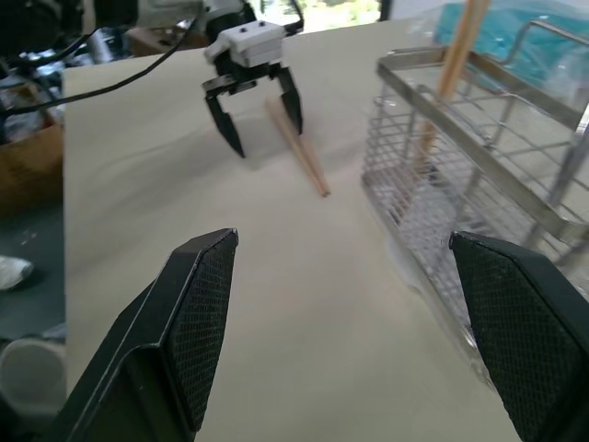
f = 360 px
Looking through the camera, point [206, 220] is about 14 inches away.
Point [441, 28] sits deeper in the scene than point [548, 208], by 17 inches.
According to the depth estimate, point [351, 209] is 14 inches from the camera.
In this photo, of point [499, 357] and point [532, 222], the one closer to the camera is point [499, 357].
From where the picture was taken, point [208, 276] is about 3 inches away.
